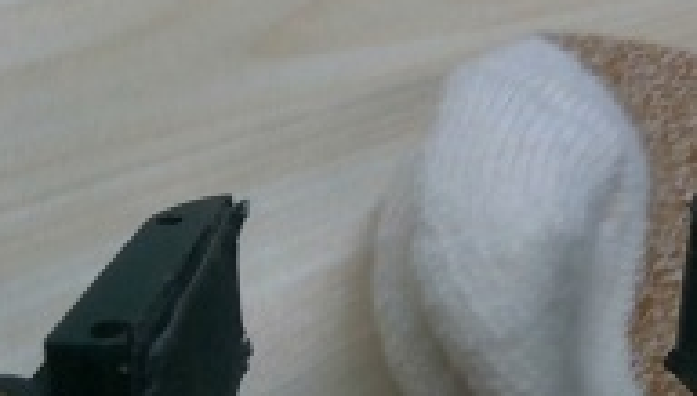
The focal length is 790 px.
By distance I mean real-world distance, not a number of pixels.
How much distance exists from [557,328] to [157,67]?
0.334ft

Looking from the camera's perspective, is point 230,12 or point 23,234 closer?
point 23,234

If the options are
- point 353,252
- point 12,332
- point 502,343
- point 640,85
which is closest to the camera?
point 502,343

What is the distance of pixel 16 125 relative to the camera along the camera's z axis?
155 mm

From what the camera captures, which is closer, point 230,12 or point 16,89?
point 16,89

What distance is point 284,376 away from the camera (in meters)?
0.143

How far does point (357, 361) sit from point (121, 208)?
2.08 inches

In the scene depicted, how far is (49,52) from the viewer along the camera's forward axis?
0.165 meters

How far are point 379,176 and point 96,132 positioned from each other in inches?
2.26

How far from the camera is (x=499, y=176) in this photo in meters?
0.120

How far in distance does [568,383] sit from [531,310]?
0.038ft

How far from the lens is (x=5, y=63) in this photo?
162mm

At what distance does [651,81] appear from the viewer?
182 mm

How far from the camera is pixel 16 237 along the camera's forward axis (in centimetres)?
14.5

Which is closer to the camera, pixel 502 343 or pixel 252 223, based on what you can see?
pixel 502 343

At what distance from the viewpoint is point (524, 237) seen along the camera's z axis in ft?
0.376

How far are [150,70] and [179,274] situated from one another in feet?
0.315

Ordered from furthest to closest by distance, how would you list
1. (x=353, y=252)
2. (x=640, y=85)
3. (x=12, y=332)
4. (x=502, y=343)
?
(x=640, y=85) → (x=353, y=252) → (x=12, y=332) → (x=502, y=343)

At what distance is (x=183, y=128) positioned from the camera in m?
0.163

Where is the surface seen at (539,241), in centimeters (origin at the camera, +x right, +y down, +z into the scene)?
(2.8, 0.6, 11.4)

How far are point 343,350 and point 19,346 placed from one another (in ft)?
0.182

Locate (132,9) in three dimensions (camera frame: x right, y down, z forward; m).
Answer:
(-0.047, -0.041, 0.175)

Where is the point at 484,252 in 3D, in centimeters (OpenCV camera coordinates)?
(2.0, 0.8, 11.4)
